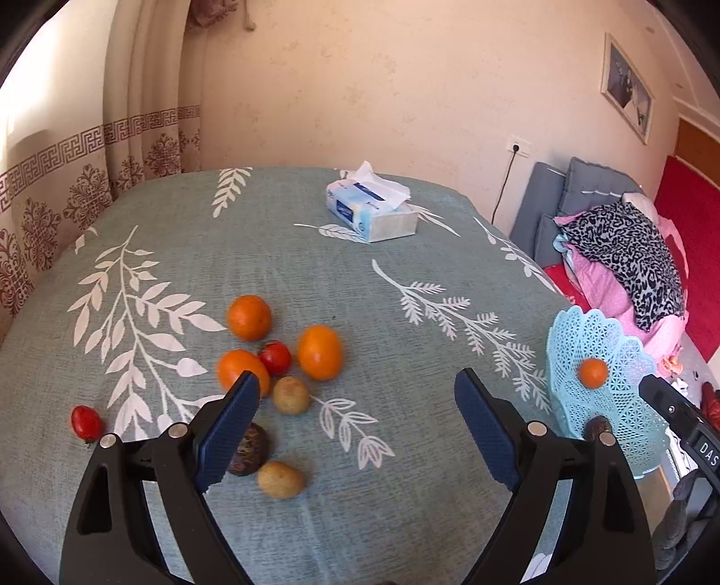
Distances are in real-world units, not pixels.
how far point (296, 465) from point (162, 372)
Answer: roughly 0.133 meters
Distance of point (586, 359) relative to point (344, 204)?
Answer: roughly 0.377 meters
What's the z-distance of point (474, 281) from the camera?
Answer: roughly 0.351 meters
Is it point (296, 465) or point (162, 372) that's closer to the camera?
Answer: point (296, 465)
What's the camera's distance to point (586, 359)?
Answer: roughly 0.227 meters
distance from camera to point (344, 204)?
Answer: roughly 0.385 meters
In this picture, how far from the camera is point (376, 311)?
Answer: roughly 0.281 meters
